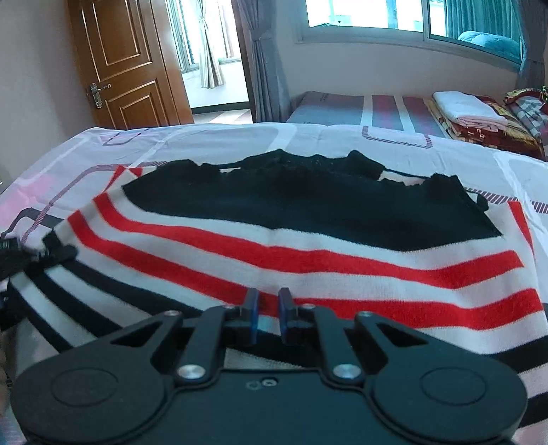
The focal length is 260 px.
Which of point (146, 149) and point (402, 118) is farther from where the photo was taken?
point (402, 118)

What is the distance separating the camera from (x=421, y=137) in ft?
1.130

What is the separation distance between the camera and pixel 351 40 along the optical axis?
1366 millimetres

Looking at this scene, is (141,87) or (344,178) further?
(141,87)

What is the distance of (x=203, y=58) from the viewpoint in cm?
294.4

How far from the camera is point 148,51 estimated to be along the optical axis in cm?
158.5

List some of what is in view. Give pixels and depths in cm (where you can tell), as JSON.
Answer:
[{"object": "bed sheet", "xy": [347, 136], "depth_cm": 35.8}, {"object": "wooden door", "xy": [125, 62], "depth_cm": 142.9}, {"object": "small knit sweater", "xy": [294, 249]}]

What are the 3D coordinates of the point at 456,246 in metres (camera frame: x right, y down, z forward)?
(0.141, 0.016, 0.167)

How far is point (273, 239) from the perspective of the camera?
19.6 centimetres

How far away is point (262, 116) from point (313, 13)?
850mm

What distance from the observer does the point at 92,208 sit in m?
0.243

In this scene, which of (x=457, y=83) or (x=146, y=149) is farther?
(x=457, y=83)

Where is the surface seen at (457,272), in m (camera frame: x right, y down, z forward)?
(0.131, 0.034, 0.152)

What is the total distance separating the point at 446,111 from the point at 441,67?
2.046 feet

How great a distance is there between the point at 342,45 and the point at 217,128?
1493 mm

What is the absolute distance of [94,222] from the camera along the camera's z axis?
23.3cm

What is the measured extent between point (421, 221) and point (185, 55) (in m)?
3.953

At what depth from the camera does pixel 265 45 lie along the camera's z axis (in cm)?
141.9
